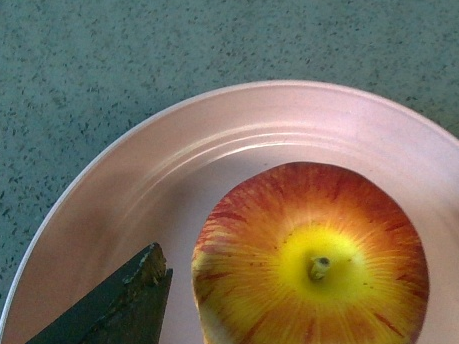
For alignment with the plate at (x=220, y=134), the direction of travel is left.
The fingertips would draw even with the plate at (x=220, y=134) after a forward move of 8.4 centimeters.
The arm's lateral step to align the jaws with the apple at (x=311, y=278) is 0.3 centimeters left.
